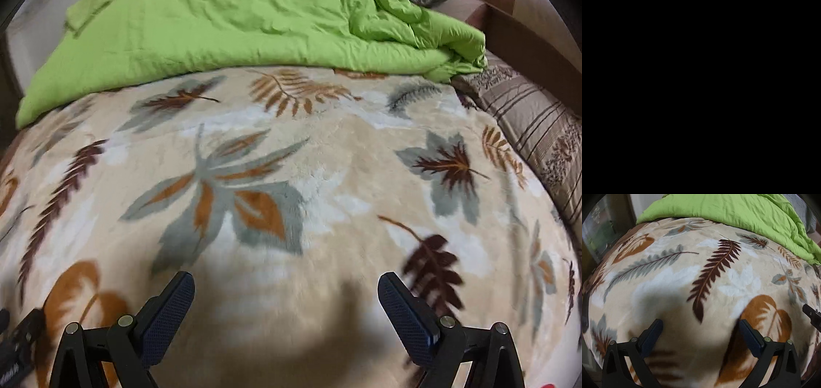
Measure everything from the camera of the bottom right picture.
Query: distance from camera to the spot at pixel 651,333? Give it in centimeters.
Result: The spot at pixel 651,333 has a depth from the camera of 7.7 centimeters.
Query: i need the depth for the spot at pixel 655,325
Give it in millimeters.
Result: From the lens, the spot at pixel 655,325 is about 88 millimeters away.
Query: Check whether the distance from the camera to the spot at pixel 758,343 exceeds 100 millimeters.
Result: no
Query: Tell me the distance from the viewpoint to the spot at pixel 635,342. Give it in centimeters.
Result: The spot at pixel 635,342 sits 5.9 centimeters from the camera.
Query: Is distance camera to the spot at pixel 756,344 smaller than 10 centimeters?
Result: yes
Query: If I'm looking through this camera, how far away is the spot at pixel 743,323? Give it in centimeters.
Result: From the viewpoint of this photo, the spot at pixel 743,323 is 9.4 centimeters away.
